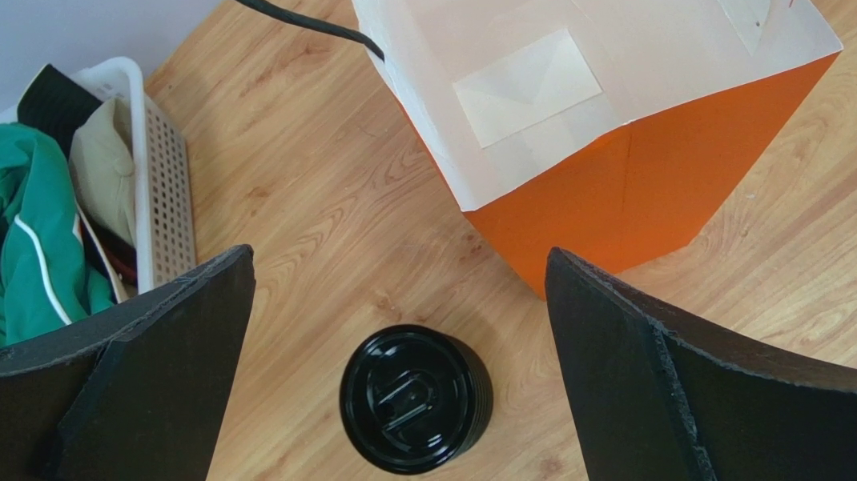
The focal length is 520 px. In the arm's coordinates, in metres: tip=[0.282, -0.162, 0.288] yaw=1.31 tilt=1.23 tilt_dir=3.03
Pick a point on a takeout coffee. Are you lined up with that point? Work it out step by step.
Takeout coffee: pixel (415, 397)
Spot straight below the gripper: (535, 334)
Error right in the picture ~ -0.070 m
Error up in the picture ~ -0.045 m
Picture right, in the arm's axes = (cos(yaw), sin(yaw)) = (cos(1.31), sin(1.31)) = (0.258, 0.966)
Picture up, in the arm's axes = (-sin(yaw), cos(yaw)) = (-0.966, 0.258)
Move = error right * picture right + error up * picture up = -0.070 * (0.258, 0.966) + (-0.045) * (-0.966, 0.258) = (0.025, -0.079) m
Target = tip + move = (0.282, -0.162) + (0.025, -0.079) = (0.307, -0.241) m
Length of the move = sqrt(0.025**2 + (-0.079)**2) = 0.083 m
Lined up (within 0.02 m)? 0.083 >= 0.02, so no
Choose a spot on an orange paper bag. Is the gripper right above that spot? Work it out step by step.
Orange paper bag: pixel (653, 170)
Spot straight below the gripper: (535, 334)
Error right in the picture ~ 0.076 m
Error up in the picture ~ 0.042 m
Picture right, in the arm's axes = (cos(yaw), sin(yaw)) = (cos(1.31), sin(1.31)) = (0.258, 0.966)
Picture up, in the arm's axes = (-sin(yaw), cos(yaw)) = (-0.966, 0.258)
Move = error right * picture right + error up * picture up = 0.076 * (0.258, 0.966) + 0.042 * (-0.966, 0.258) = (-0.021, 0.084) m
Target = tip + move = (0.282, -0.162) + (-0.021, 0.084) = (0.261, -0.078) m
Length of the move = sqrt((-0.021)**2 + 0.084**2) = 0.087 m
Lined up (within 0.02 m)? 0.087 >= 0.02, so no
